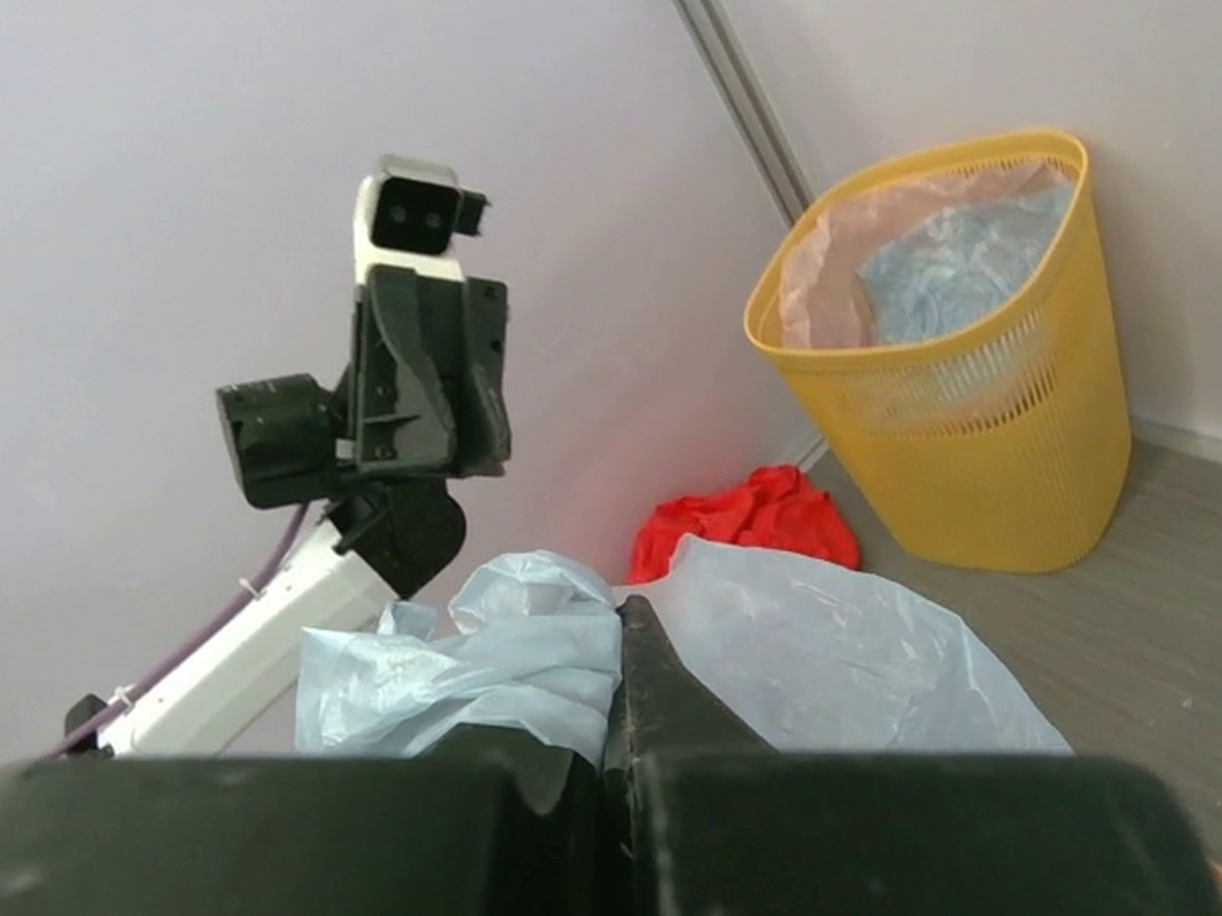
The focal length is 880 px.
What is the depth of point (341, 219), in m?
0.762
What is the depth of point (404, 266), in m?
0.427
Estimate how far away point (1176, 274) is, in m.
0.678
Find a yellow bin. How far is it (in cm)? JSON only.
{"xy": [971, 420], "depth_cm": 64.5}
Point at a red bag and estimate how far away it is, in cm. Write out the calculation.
Position in the image: (775, 515)
Endpoints: (641, 528), (840, 515)
Span in the image = sqrt((840 - 641)^2 + (528 - 515)^2) = 199 px
Actual span: about 21.9 cm
Distance = focal length * actual span / span in the image = 880 * 21.9 / 199 = 96.8 cm
